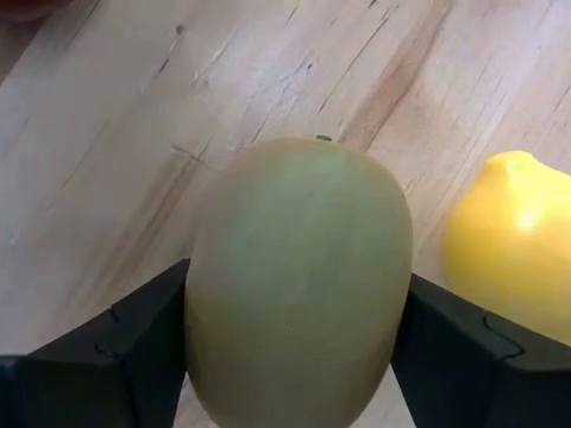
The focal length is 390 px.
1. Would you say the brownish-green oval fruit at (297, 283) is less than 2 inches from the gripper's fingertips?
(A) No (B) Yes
B
